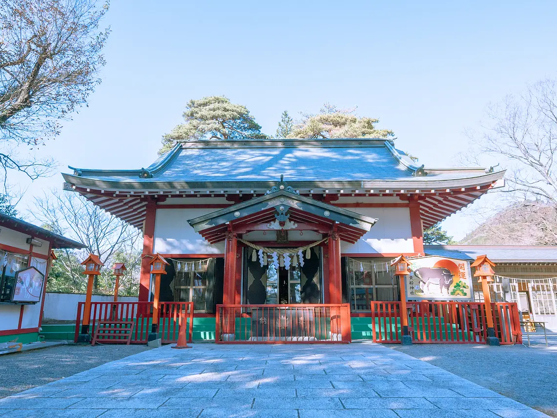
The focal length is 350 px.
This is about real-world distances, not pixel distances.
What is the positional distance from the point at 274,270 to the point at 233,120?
66.8 ft

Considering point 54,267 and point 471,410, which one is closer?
point 471,410

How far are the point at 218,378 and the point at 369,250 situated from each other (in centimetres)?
691

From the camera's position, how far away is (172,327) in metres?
9.63

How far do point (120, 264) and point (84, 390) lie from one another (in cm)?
753

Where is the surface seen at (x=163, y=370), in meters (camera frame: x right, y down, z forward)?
(-1.71, 2.41, 5.18)

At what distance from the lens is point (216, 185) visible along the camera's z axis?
9.72 m

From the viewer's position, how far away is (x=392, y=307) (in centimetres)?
1061

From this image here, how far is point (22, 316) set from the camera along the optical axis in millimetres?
9588

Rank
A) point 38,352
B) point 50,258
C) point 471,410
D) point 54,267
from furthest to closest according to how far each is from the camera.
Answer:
point 54,267 > point 50,258 > point 38,352 > point 471,410

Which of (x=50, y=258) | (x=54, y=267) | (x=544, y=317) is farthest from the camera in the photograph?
(x=54, y=267)

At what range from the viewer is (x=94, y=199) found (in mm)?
10905

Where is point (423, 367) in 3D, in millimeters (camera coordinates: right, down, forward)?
(2212, 2420, 5257)

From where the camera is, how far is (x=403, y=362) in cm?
564

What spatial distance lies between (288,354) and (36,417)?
412cm

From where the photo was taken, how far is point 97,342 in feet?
28.7

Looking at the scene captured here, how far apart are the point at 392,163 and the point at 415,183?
301cm

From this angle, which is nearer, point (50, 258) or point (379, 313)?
point (379, 313)

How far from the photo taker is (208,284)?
10291 millimetres

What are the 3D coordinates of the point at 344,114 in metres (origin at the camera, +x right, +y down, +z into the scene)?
(5.59, -8.01, 29.36)

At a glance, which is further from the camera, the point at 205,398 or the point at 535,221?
the point at 535,221

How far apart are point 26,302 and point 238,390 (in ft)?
26.7

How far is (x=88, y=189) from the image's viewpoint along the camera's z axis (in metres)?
9.73
